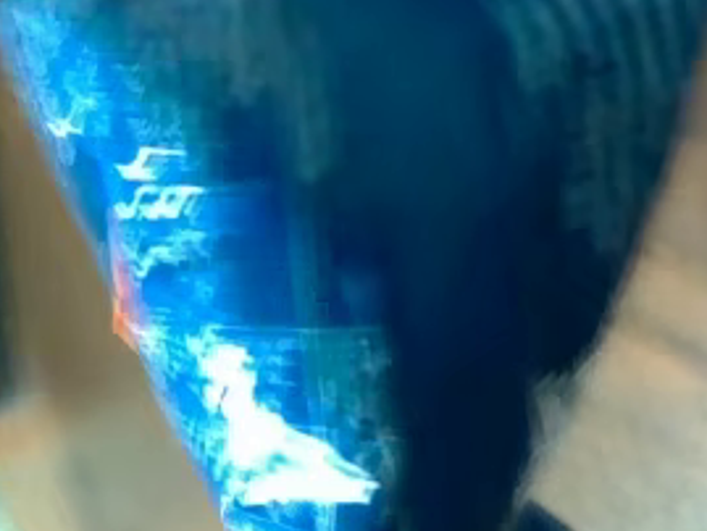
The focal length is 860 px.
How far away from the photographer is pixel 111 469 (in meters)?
0.45

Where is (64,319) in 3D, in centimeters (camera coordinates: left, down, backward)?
(16.1, 3.0, -47.1)

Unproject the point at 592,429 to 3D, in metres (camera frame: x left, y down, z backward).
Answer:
(-0.042, 0.029, -0.151)

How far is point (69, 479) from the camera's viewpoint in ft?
1.81

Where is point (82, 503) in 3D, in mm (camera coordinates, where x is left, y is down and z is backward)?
(172, 151, -535)

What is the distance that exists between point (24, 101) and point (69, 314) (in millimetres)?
114

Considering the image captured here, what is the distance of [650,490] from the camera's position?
142 mm

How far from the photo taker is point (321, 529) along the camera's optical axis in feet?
0.24

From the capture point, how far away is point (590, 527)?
6.14 inches

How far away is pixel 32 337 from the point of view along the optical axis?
55.2 cm

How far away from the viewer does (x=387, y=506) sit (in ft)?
0.24

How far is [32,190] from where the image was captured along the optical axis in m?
0.47

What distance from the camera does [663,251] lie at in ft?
0.43
